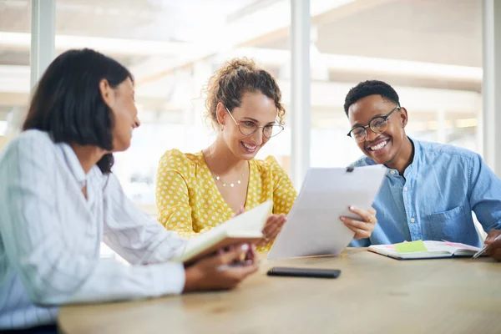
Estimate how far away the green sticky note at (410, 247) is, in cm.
155.3
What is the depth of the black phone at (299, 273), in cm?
122.2
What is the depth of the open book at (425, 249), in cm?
153.4
